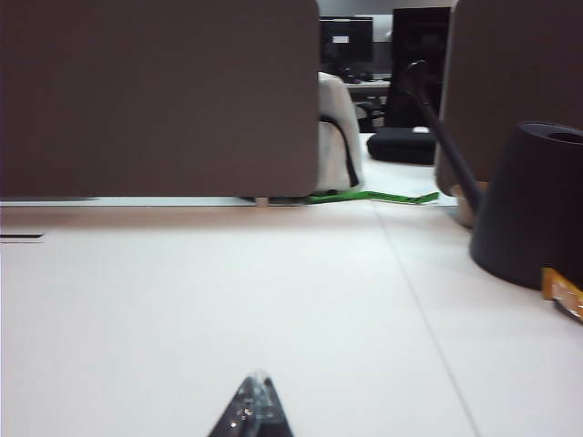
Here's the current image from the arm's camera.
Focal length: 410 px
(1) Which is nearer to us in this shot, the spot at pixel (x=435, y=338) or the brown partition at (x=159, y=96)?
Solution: spot at pixel (x=435, y=338)
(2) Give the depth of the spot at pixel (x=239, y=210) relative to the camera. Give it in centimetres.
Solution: 71.8
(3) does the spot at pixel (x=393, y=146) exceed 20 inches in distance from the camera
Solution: Yes.
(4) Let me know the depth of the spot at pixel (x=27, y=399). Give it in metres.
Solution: 0.327
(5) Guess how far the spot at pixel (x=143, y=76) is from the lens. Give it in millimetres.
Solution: 640
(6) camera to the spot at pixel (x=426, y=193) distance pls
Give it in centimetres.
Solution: 79.5
